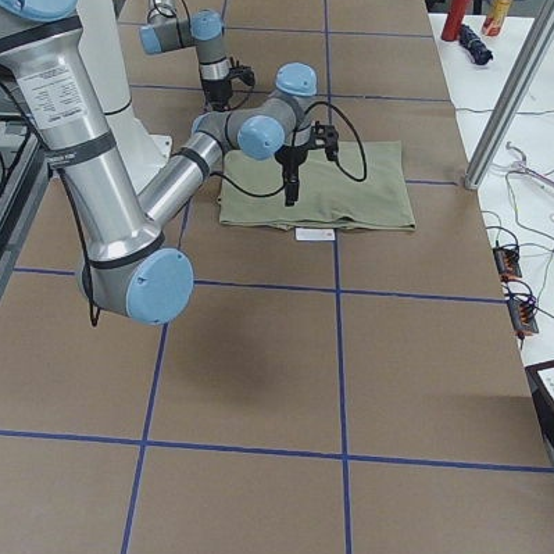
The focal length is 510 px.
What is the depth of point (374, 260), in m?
1.29
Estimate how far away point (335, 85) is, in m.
1.74
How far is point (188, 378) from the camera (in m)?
1.10
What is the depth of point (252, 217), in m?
1.36
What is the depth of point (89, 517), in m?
0.94
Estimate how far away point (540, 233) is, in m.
1.48
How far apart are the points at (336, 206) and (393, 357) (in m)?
0.47
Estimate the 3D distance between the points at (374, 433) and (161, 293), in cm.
55.7
